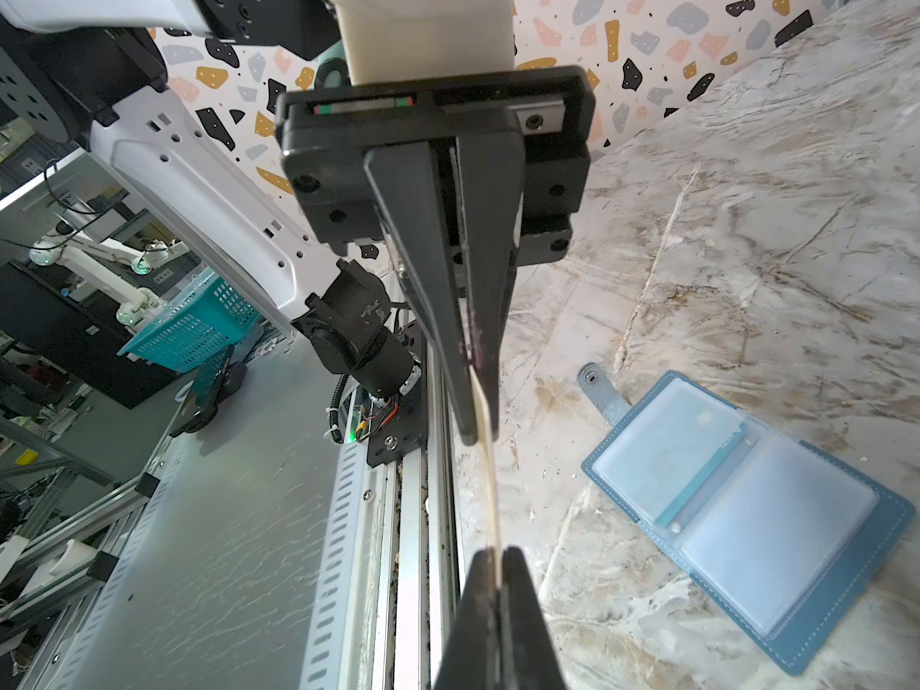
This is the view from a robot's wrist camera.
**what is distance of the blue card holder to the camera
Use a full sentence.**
The blue card holder is at a depth of 9.3 inches.

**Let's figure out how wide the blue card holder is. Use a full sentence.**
A gripper closing on the blue card holder needs an opening of about 3.8 inches.

